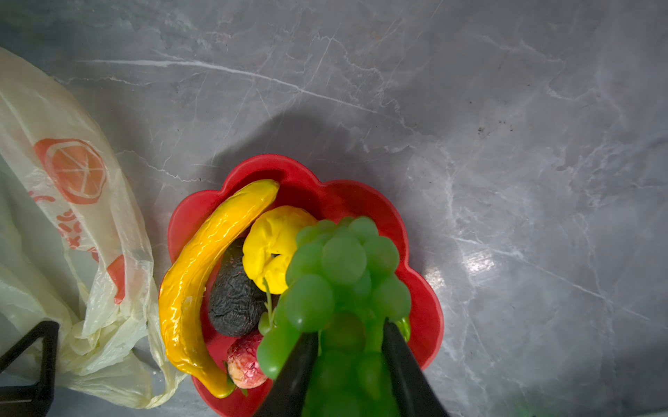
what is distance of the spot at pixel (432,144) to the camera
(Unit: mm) Somewhere near 205 mm.
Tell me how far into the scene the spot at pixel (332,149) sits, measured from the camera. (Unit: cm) Around 22 cm.
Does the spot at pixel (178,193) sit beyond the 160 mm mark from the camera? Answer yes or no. Yes
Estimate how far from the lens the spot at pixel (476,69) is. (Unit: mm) Somewhere near 191 mm.
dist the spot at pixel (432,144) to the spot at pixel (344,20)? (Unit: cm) Just about 13 cm.
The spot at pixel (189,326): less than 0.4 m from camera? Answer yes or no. Yes
